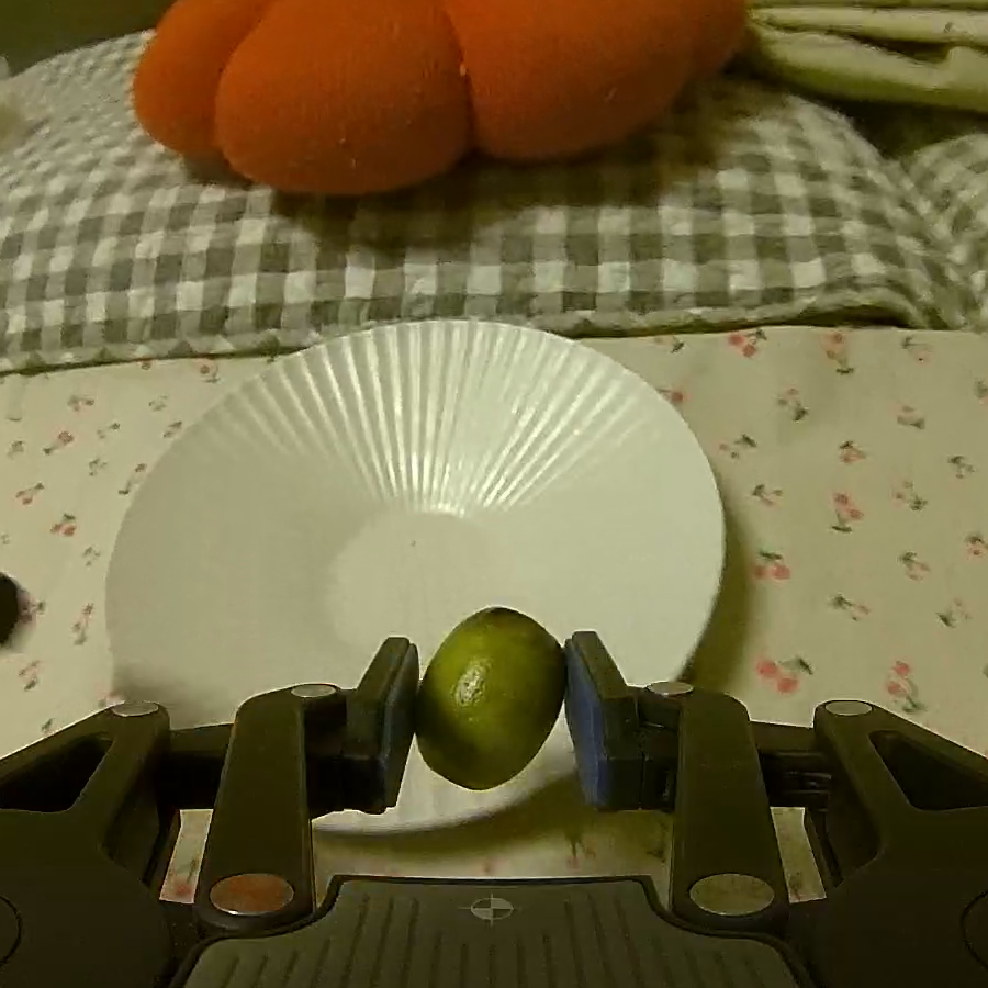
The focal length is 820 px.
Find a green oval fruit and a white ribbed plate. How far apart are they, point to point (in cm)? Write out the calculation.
Green oval fruit: at (495, 677), depth: about 12.9 cm
White ribbed plate: at (404, 479), depth: about 33.0 cm
Difference across the image: about 4.6 cm
Depth difference = 33.0 - 12.9 = 20.1 cm
Distance = sqrt(difference across the image^2 + depth difference^2) = sqrt(4.6^2 + 20.1^2) = 20.6 cm
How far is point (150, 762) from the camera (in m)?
0.079
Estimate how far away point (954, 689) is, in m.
0.243
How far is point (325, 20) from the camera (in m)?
0.353
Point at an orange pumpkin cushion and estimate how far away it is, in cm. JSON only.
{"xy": [356, 73], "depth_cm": 34.4}
